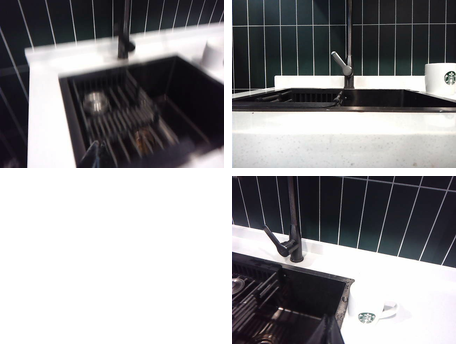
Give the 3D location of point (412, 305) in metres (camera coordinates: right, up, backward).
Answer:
(0.195, -0.136, -0.472)

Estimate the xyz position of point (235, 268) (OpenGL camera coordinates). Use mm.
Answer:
(-399, -32, -578)

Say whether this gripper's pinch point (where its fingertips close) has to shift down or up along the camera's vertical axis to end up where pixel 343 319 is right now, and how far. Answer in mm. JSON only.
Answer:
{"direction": "down", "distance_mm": 115}

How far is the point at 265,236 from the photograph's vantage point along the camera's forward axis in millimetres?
670

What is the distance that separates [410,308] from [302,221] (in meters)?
0.481

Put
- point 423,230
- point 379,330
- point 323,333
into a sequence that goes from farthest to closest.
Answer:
point 423,230, point 379,330, point 323,333

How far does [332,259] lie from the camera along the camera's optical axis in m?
0.644

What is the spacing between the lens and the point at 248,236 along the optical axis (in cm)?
69.1

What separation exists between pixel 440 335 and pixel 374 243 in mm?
344

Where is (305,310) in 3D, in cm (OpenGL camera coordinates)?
(-16.0, -19.8, -62.8)

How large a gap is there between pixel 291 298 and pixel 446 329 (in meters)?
0.513

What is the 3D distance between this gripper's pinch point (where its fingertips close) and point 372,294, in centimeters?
29.0

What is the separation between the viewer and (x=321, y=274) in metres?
0.546

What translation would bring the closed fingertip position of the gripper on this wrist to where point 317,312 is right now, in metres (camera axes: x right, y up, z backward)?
(-0.100, -0.166, -0.523)

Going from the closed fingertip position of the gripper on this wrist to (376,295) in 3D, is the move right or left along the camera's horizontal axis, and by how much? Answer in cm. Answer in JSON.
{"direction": "right", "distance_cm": 8.1}

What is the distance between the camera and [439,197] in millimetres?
471

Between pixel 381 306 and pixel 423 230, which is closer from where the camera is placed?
pixel 381 306

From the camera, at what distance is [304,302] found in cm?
60.8

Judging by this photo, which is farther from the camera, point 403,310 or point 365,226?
point 365,226

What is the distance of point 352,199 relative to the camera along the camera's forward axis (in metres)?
0.531

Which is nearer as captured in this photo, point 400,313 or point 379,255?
point 400,313

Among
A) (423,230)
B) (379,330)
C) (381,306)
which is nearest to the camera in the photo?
(381,306)

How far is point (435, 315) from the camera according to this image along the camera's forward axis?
447 millimetres

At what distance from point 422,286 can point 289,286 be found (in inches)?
18.62

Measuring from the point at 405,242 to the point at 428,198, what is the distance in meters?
0.153

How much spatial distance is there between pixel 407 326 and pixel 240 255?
0.596 metres

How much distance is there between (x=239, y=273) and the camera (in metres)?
0.589
